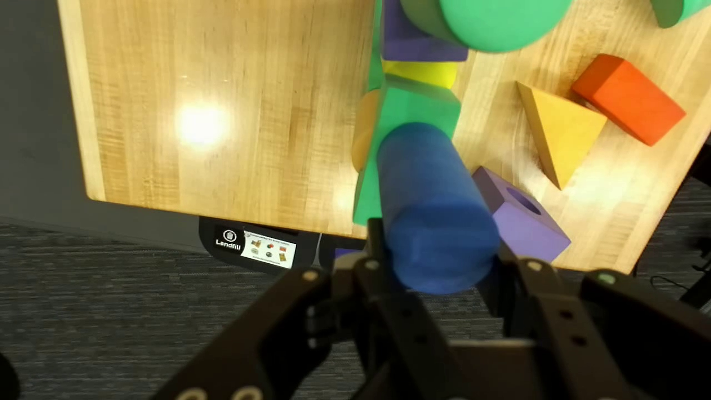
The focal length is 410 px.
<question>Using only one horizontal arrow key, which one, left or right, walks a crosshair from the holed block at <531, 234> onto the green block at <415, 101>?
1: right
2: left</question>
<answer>2</answer>
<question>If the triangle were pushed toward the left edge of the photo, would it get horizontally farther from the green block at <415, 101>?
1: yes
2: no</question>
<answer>2</answer>
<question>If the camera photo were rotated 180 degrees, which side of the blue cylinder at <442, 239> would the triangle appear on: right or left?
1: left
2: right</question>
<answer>1</answer>
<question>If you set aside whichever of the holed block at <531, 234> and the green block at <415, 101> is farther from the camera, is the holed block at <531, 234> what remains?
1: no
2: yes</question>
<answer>1</answer>
